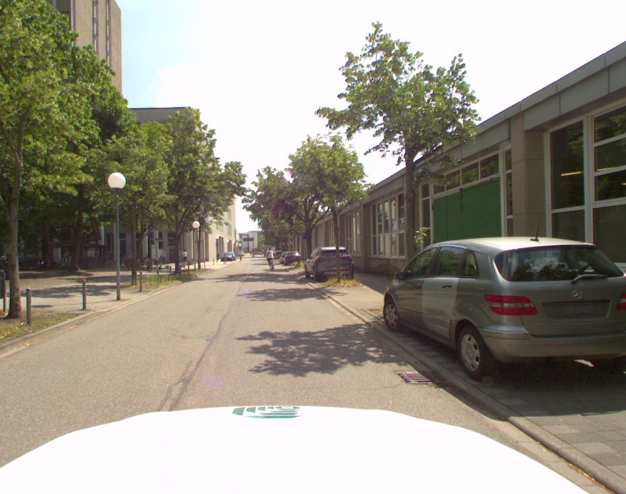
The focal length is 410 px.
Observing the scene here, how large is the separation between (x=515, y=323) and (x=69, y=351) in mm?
6175

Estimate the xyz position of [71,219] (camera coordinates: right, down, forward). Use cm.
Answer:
(-1582, -175, 2518)

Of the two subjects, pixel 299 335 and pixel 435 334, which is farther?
pixel 299 335

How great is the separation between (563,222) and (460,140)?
3272mm

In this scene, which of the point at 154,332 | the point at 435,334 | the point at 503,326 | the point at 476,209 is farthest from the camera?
the point at 476,209

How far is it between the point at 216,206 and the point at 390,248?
59.0 ft

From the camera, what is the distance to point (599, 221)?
9141 millimetres

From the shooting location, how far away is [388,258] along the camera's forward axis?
866 inches

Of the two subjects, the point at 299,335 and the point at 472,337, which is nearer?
the point at 472,337

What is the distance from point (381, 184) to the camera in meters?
21.3

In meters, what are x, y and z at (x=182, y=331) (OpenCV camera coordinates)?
(-2.60, 1.63, 7.86)

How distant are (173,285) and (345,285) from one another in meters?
8.09

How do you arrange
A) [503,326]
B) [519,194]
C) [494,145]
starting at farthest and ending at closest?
1. [494,145]
2. [519,194]
3. [503,326]

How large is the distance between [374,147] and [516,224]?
411cm

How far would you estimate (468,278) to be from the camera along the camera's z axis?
515 centimetres

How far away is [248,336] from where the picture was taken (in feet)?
24.0

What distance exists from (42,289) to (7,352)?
10.9 meters

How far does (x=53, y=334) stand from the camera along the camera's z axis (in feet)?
24.9

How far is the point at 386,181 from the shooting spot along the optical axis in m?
20.6

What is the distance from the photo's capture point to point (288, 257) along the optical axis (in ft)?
142

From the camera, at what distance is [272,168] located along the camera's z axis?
28114 mm

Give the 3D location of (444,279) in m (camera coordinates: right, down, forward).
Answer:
(1.67, 0.42, 5.68)

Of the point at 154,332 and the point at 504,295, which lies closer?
the point at 504,295
